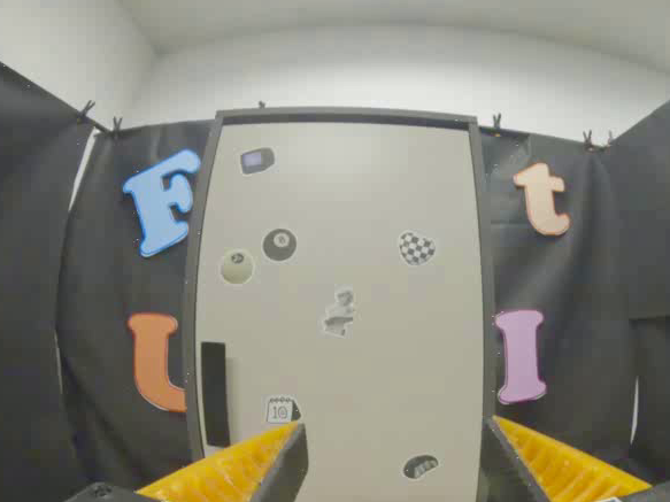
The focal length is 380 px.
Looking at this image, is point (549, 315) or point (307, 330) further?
point (549, 315)

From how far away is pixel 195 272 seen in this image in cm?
45.0

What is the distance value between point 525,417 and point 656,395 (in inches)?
16.79

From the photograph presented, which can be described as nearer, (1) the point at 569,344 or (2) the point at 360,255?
(2) the point at 360,255

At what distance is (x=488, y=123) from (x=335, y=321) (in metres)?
1.164

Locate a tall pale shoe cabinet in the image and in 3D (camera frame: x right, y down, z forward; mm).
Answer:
(344, 344), at (9, 122, 420)

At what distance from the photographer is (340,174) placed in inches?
19.09

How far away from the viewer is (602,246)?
1.009 meters

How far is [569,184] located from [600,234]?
22.8 cm

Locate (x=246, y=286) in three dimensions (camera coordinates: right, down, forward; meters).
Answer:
(-0.107, 0.047, 0.443)

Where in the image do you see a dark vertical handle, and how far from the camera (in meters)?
(215,393), 0.396 meters

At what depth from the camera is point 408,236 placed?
17.91 inches

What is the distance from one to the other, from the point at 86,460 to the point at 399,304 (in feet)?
3.630

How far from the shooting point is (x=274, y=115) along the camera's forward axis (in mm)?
521

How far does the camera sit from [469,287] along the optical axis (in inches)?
17.00

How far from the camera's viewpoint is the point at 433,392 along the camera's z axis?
39.7 centimetres

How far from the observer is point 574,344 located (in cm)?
92.4

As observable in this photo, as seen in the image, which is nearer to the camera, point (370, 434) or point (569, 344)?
point (370, 434)

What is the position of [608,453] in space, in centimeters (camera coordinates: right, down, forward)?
(84.6, 71.3, 77.9)
